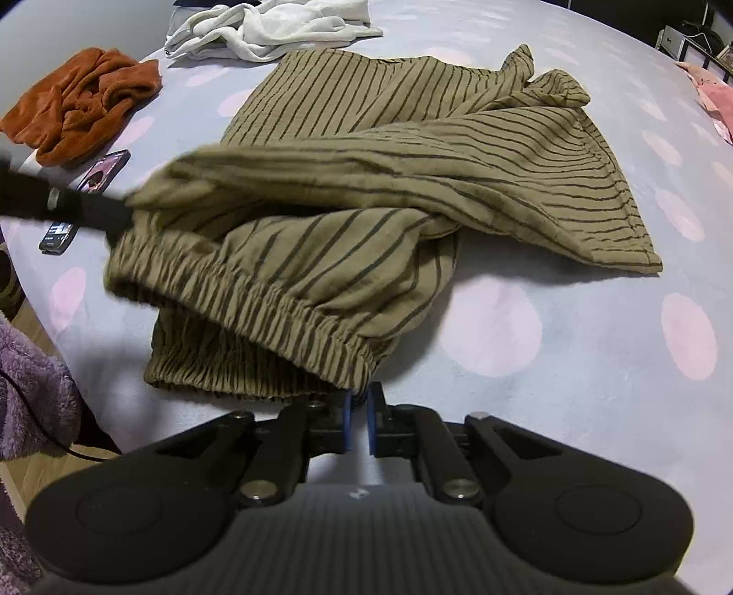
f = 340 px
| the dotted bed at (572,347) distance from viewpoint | 0.192 m. |
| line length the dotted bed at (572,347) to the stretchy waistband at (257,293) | 0.190 m. |
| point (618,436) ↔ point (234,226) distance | 0.259 m. |
